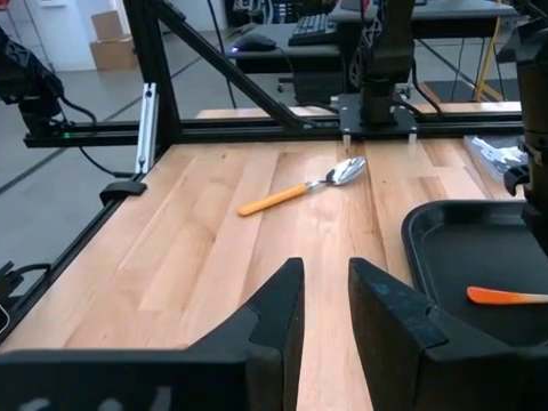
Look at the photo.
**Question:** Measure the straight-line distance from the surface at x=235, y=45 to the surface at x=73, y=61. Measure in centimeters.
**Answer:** roughly 411.4 cm

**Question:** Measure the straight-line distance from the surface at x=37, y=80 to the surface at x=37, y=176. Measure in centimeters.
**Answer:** roughly 222.6 cm

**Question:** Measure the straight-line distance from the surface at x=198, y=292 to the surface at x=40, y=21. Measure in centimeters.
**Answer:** roughly 497.1 cm

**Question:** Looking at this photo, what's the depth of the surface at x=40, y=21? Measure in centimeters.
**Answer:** It's 414.2 cm away.

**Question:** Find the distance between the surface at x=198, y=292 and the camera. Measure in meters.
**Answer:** About 0.349 m from the camera.

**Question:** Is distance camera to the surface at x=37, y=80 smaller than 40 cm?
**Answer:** No.

